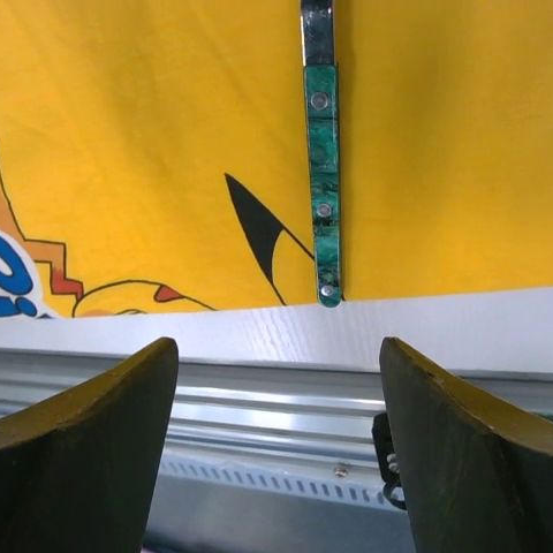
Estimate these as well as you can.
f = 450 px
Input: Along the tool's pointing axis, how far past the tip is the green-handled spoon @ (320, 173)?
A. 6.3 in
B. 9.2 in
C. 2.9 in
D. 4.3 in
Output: C
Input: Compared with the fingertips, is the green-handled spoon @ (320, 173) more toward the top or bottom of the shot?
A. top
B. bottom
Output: A
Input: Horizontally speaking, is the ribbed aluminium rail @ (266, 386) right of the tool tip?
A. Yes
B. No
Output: B
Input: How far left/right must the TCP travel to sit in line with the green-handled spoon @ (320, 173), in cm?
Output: 1.7 cm right
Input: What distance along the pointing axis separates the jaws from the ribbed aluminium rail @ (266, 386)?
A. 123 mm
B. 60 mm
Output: B
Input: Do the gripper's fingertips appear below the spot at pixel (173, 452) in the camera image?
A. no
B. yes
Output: A
